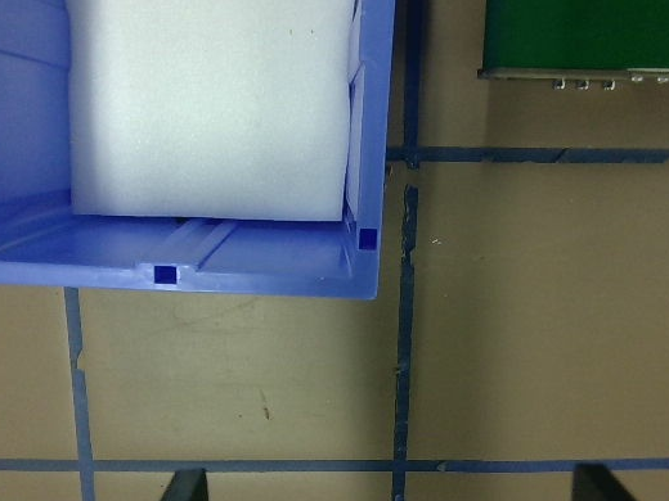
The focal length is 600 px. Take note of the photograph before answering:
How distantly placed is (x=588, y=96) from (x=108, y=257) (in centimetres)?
32.0

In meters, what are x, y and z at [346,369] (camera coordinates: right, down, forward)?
(0.009, 0.089, 0.441)

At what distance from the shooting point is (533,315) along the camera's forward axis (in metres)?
0.43

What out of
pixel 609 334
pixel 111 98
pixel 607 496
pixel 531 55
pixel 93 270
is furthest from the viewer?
pixel 609 334

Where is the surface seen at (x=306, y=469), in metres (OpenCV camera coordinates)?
(-0.022, 0.171, 0.458)

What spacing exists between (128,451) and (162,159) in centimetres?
23.2

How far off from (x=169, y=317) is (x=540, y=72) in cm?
29.6

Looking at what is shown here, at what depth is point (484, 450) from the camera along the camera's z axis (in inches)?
17.88

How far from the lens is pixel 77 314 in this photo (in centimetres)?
43.3

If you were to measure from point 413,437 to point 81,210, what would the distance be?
0.942 feet

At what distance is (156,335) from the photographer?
436mm

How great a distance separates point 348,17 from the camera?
1.183 feet

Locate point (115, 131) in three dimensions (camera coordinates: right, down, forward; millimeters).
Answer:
(-136, -73, 372)

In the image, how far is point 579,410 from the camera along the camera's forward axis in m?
0.45

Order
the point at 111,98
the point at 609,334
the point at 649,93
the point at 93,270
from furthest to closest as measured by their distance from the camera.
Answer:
the point at 609,334
the point at 649,93
the point at 111,98
the point at 93,270

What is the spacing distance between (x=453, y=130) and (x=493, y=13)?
0.09 m

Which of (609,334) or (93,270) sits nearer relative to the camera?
(93,270)

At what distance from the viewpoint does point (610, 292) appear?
1.405 ft

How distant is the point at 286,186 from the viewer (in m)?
0.38

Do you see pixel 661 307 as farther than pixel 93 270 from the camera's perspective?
Yes

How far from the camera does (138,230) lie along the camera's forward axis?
0.37m

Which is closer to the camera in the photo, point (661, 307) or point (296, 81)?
point (296, 81)

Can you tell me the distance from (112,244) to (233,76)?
0.412 feet
